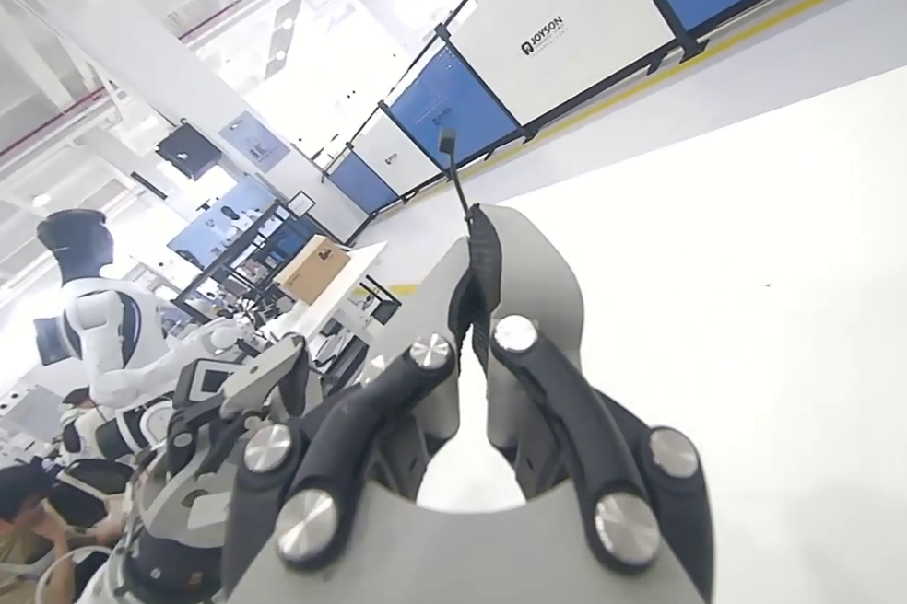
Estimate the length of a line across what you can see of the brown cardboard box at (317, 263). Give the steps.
Physical span ≈ 27.1 cm
Endpoints: (291, 294), (335, 244)
Span in the image = √((335 - 291)² + (294 - 244)²) = 67 px
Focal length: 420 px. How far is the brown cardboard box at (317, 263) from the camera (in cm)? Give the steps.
Distance from the camera = focal length · physical span / span in the image = 420 · 27.1 / 67 = 169.9 cm
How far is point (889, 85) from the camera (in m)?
0.322
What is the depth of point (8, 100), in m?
4.913
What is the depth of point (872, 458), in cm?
18.4
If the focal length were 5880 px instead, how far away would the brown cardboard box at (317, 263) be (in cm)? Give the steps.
Distance from the camera = focal length · physical span / span in the image = 5880 · 27.1 / 67 = 2378.3 cm
